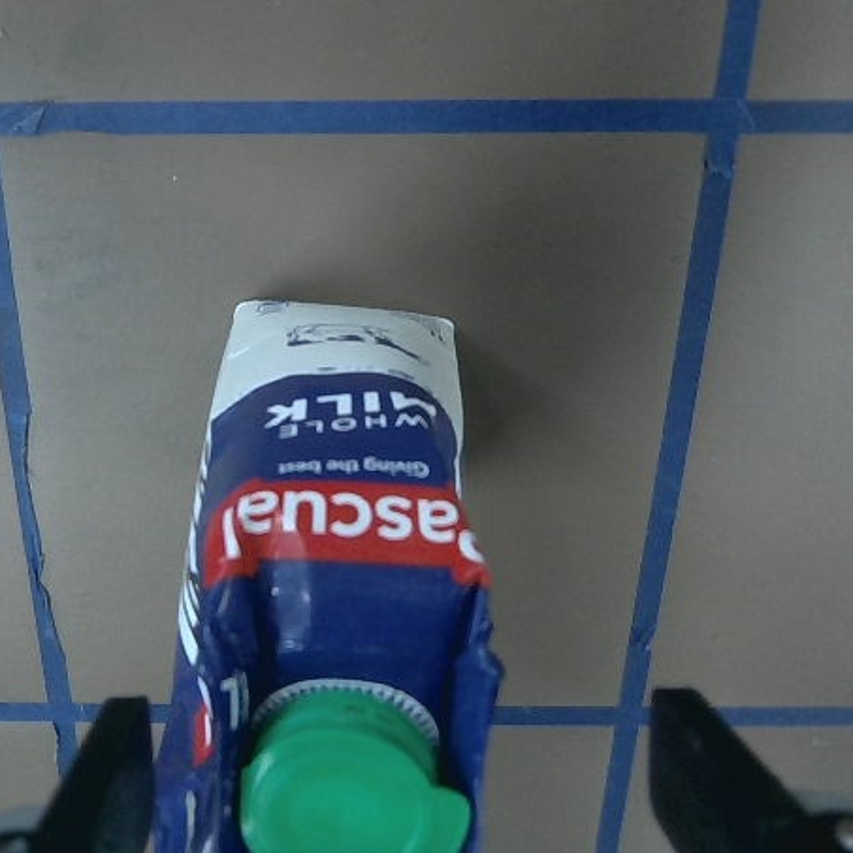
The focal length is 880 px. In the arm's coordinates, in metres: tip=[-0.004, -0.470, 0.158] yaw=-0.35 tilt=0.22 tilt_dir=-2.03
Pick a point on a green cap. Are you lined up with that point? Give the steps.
Green cap: at (341, 772)
Where the gripper would land: (395, 716)
Error right in the picture ≈ -0.010 m
Error up in the picture ≈ 0.012 m, after correcting for the viewing angle (in raw pixels, the point is below the landing spot)
Picture right, in the arm's axes = (cos(yaw), sin(yaw)) = (cos(-0.35), sin(-0.35)) = (0.939, -0.343)
Picture up, in the arm's axes = (-sin(yaw), cos(yaw)) = (0.343, 0.939)
Move = error right · picture right + error up · picture up = -0.010 · (0.939, -0.343) + 0.012 · (0.343, 0.939) = (-0.005, 0.015) m
Target = tip + move = (-0.004, -0.470) + (-0.005, 0.015) = (-0.009, -0.455) m
Length of the move = √((-0.005)² + 0.015²) = 0.016 m
Lined up (within 0.02 m)? 0.016 < 0.02, so yes
